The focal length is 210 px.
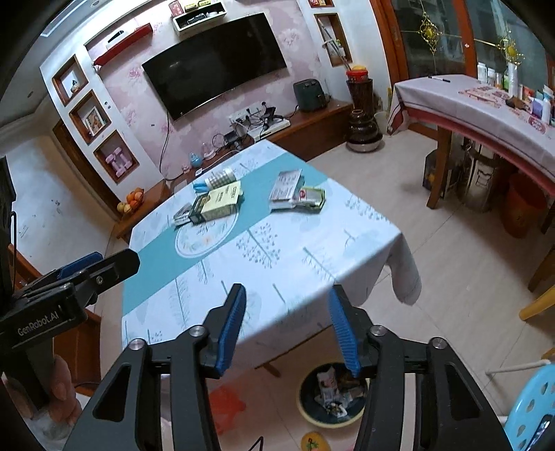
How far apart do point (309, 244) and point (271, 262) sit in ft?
0.267

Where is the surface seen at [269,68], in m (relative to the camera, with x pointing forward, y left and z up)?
(1.542, 0.157, 1.586)

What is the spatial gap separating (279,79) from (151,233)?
1.893 meters

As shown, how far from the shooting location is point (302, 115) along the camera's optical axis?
5.850 feet

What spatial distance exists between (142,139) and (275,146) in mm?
1514

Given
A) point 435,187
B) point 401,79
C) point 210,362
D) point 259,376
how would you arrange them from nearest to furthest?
point 210,362, point 259,376, point 435,187, point 401,79

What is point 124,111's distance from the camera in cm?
119.1

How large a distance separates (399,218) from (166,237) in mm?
1259

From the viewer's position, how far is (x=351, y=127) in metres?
1.721

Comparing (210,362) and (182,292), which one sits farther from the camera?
(182,292)

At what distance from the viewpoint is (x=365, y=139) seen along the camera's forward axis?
170.9 cm

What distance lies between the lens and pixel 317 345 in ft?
2.989

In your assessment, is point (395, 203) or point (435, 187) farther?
point (395, 203)

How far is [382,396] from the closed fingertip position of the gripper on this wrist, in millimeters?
90

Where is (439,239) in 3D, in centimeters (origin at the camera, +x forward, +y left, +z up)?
(102.1, -89.6, -1.5)

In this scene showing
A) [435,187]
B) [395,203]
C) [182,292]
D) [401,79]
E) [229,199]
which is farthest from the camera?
[401,79]

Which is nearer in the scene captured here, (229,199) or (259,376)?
(229,199)

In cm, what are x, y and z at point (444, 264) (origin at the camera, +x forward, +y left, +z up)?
(92.1, -85.5, -15.1)

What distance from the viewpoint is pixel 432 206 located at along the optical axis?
1178 mm

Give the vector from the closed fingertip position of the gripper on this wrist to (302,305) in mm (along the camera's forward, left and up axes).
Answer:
(209, -26, -76)

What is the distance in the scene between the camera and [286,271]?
386 mm

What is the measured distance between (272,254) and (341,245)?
134 mm

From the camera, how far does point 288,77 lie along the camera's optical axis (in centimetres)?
169.5

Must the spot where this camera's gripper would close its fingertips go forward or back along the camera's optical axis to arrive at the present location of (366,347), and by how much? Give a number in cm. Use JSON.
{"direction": "back", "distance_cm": 6.1}

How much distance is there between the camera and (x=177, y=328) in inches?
14.52

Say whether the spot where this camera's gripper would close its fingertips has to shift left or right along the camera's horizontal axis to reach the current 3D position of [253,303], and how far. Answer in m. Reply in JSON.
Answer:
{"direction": "left", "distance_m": 0.060}

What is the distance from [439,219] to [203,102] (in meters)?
2.037
